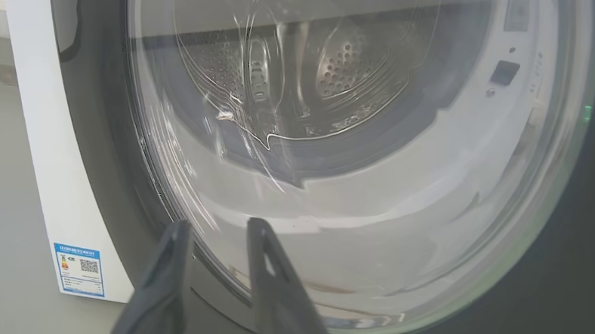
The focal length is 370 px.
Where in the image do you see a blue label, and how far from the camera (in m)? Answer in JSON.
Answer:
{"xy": [78, 269], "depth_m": 0.488}

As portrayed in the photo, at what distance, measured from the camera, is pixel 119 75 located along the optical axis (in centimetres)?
32.0

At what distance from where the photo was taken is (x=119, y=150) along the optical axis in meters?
0.33

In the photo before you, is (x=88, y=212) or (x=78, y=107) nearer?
(x=78, y=107)

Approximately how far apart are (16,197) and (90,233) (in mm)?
378

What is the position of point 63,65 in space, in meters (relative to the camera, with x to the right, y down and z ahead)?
(-0.213, -0.093, 0.307)

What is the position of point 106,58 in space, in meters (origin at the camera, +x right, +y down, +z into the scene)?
(-0.170, -0.098, 0.308)

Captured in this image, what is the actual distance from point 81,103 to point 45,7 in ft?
0.31

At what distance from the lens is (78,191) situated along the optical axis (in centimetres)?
41.2

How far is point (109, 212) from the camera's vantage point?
13.24 inches

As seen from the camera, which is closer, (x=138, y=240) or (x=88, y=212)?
(x=138, y=240)

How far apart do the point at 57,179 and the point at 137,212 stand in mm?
162

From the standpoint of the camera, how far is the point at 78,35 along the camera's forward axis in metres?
0.29

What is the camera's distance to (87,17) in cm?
28.4

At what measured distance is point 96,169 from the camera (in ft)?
1.10

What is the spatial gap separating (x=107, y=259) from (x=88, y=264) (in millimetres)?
32

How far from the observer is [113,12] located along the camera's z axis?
28.9 centimetres
